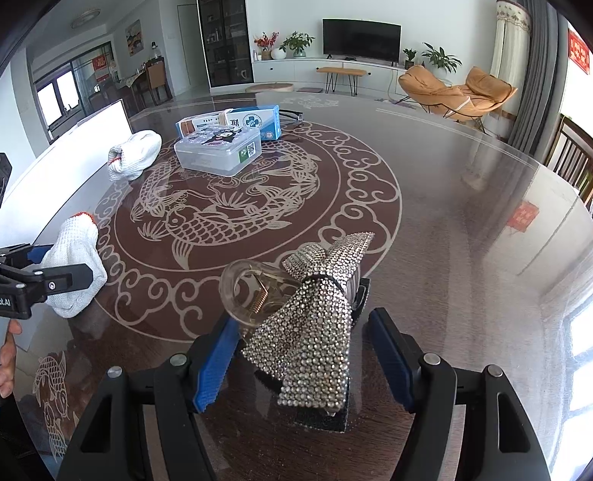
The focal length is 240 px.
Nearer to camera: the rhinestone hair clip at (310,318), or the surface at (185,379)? Comparing how far the rhinestone hair clip at (310,318) and the surface at (185,379) are from the camera, the nearer is the surface at (185,379).
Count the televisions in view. One television.
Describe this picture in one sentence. A gripper with blue pads reaches over a shiny brown table toward a sparkly bow-shaped hair clip, with boxes and white cloth items farther back and a living room in the background.
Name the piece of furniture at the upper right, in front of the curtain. It is a tan lounge chair.
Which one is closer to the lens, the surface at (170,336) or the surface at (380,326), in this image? Of the two, the surface at (170,336) and the surface at (380,326), the one nearest the camera is the surface at (380,326).
